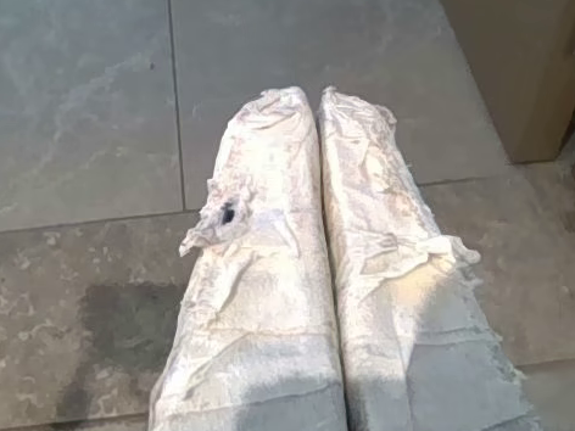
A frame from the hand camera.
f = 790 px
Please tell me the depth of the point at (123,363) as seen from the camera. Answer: 0.817 m from the camera.
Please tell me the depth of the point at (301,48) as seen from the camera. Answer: 1.104 m from the camera.
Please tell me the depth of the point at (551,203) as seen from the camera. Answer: 0.944 m from the camera.
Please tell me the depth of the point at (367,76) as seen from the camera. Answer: 1.070 m from the camera.
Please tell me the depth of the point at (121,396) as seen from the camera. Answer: 0.798 m from the camera.
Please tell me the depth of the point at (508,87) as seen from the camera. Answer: 0.952 m from the camera.
